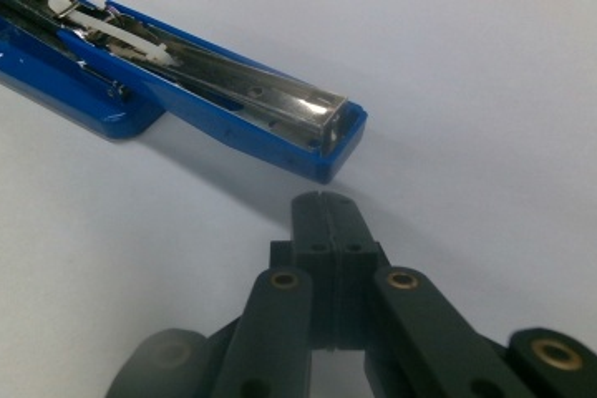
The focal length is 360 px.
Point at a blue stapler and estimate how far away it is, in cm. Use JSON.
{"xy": [101, 62], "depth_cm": 12.8}
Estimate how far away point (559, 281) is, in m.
0.113
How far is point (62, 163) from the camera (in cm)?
13.9
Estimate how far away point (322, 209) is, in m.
0.091
